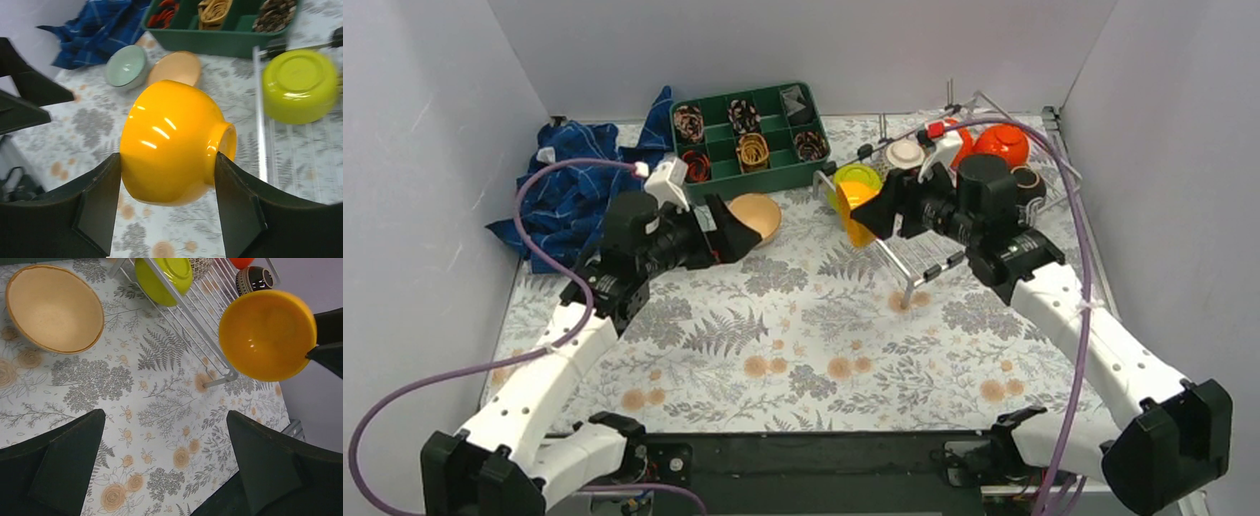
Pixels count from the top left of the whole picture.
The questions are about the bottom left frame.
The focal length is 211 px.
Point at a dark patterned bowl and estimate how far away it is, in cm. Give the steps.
Location: (256, 278)
Endpoints: (236, 283), (271, 274)
Size in pixels = √((271 − 236)² + (283 − 274)²) = 36 px
Physical size ≈ 9.6 cm
Depth = focal length × physical size ÷ size in pixels = 211 × 9.6 ÷ 36 = 56.3 cm
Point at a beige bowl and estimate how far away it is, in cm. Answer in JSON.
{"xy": [53, 309], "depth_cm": 30.2}
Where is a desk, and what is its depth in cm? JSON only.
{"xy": [91, 377], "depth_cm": 33.3}
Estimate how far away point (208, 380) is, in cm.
49.7
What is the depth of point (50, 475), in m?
0.08
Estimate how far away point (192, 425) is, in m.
0.45
